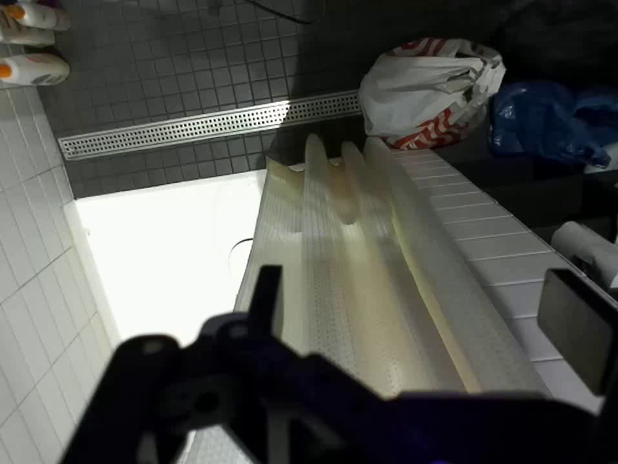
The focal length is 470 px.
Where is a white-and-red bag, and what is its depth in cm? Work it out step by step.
Location: (432, 81)
Edges: (424, 38), (442, 145)
Size in the image = sqrt((442 - 424)**2 + (145 - 38)**2) = 109 px
Real size ~ 29.3 cm
Distance from the camera = focal length * real size / size in the image = 470 * 29.3 / 109 = 126.3 cm
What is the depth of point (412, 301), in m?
0.554
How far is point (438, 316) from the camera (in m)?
0.512
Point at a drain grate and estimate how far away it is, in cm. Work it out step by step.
Location: (257, 118)
Edges: (62, 150), (358, 101)
Size in the image = sqrt((358 - 62)**2 + (150 - 101)**2) = 300 px
Real size ~ 93.5 cm
Distance from the camera = focal length * real size / size in the image = 470 * 93.5 / 300 = 146.5 cm
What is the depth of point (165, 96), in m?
1.423
